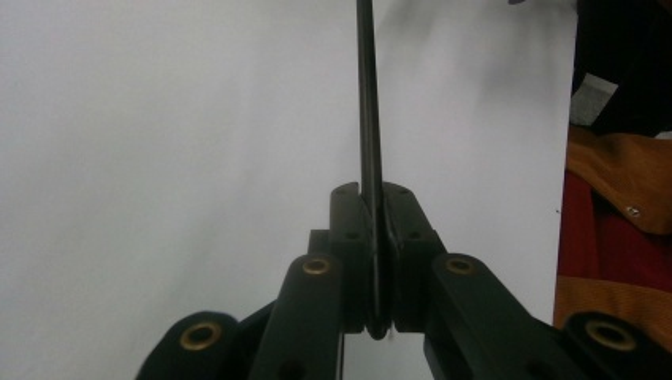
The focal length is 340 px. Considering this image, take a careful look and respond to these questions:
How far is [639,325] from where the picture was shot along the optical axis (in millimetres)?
219

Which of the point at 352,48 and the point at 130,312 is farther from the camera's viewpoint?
the point at 352,48

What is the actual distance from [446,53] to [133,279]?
0.252 meters

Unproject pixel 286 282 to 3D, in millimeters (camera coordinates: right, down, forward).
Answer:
(-10, 18, 67)

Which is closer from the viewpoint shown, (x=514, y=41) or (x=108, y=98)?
(x=108, y=98)

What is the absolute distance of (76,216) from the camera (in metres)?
0.151

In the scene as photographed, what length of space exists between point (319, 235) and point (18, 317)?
4.95 inches

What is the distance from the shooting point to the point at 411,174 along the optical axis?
0.647 ft

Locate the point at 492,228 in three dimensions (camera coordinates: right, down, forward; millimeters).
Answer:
(87, 22, 189)

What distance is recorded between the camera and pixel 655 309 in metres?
0.219

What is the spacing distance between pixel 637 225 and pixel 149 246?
1.104ft

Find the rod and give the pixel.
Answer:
(366, 111)

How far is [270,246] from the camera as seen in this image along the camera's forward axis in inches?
6.32

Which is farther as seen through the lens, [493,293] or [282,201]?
[282,201]

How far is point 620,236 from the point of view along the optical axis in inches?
10.19

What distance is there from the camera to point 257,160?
18.3 centimetres

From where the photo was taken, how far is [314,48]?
237 mm

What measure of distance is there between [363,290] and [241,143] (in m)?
0.130
